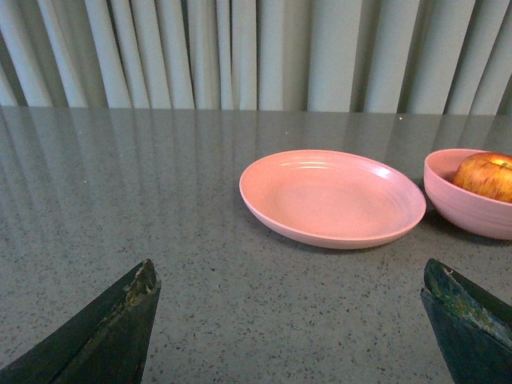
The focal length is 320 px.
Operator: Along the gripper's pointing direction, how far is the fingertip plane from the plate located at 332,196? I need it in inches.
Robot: Close to 9.6 inches.
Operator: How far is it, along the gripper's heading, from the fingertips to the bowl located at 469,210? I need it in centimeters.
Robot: Around 15.9 centimeters to go.
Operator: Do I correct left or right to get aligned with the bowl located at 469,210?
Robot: For the bowl located at 469,210, it's right.
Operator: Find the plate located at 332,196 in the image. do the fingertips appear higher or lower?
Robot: In the image, the fingertips appear lower than the plate located at 332,196.
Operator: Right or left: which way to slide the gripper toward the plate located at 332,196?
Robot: My answer: right.
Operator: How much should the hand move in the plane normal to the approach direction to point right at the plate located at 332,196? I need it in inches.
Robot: Move 3.2 inches to the right and 4.5 inches down.
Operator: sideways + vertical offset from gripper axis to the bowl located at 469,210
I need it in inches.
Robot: Aligning the claw with the bowl located at 469,210 in the tool frame takes 7.1 inches to the right and 3.2 inches down.
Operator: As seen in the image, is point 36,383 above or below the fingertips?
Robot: In the image, point 36,383 is below the fingertips.
